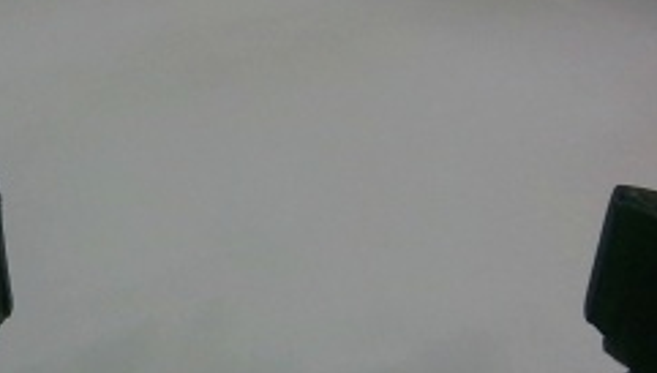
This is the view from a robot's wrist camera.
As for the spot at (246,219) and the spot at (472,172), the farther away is the spot at (472,172).
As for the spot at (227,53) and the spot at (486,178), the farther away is the spot at (227,53).
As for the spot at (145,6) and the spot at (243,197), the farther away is the spot at (145,6).
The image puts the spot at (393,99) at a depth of 28.8 centimeters.
